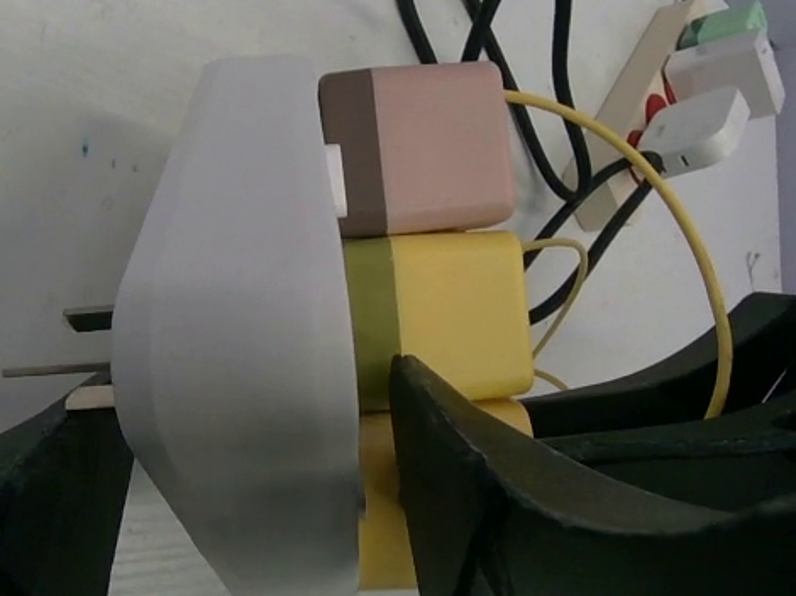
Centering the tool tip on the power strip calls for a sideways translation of 0.221 meters to the right.
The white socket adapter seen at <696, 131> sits 0.336 meters from the gripper's fingertips.
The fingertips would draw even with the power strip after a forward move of 0.278 meters.
